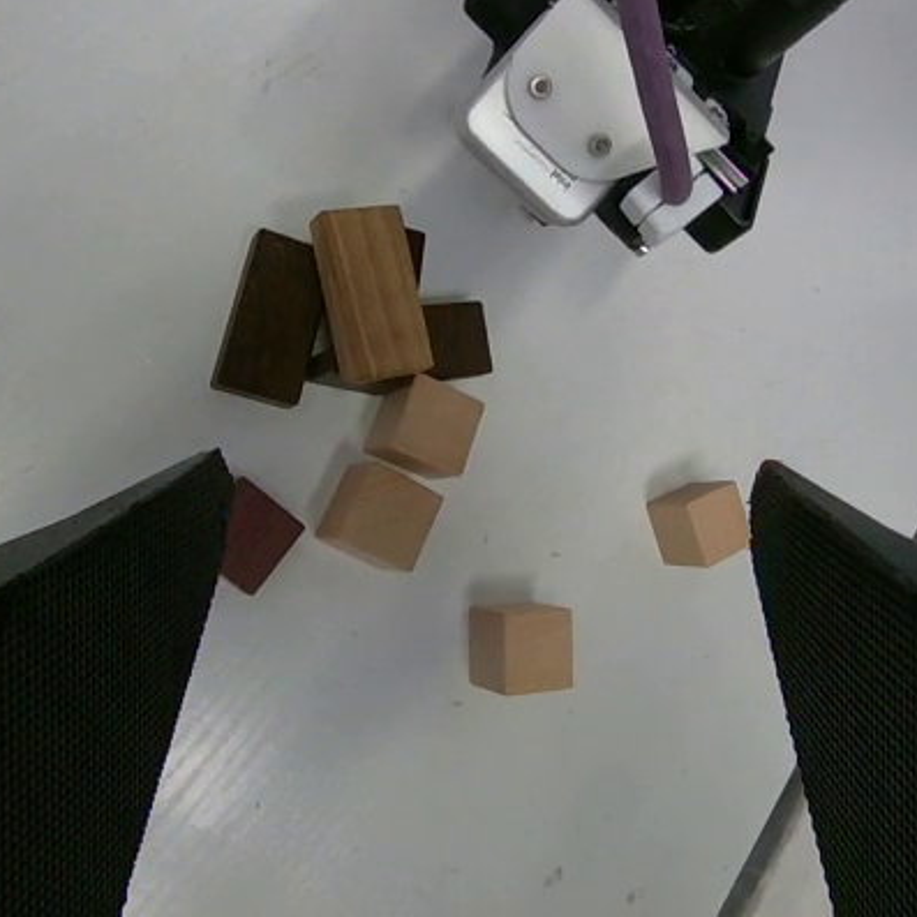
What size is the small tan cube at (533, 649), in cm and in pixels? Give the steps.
Physical size ≈ 3.9 cm
Endpoints: (470, 649), (571, 649)
Size in the image = 571 - 470 = 101 px
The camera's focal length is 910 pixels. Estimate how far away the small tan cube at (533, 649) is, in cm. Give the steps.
Depth = focal length × physical size / size in the image = 910 × 3.9 / 101 = 35.1 cm
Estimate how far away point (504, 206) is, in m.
0.39
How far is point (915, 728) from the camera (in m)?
0.09
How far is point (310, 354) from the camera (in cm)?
32.8
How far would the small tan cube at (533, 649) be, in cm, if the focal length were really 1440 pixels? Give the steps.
Depth = focal length × physical size / size in the image = 1440 × 3.9 / 101 = 55.6 cm
